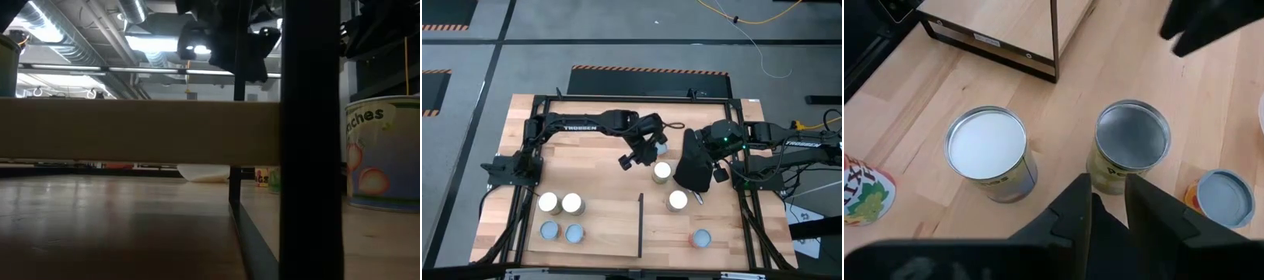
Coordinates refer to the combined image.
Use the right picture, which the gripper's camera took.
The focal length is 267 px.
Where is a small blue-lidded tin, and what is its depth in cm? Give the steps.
Location: (1223, 195)
Edges: (1196, 181), (1253, 214)
Span in pixels = √((1253 - 1196)² + (214 - 181)²) = 66 px
Actual span ≈ 6.8 cm
Depth = focal length × actual span / span in pixels = 267 × 6.8 / 66 = 27.5 cm
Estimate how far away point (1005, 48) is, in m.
0.338
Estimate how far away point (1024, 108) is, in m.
0.346
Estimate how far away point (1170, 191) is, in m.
0.316
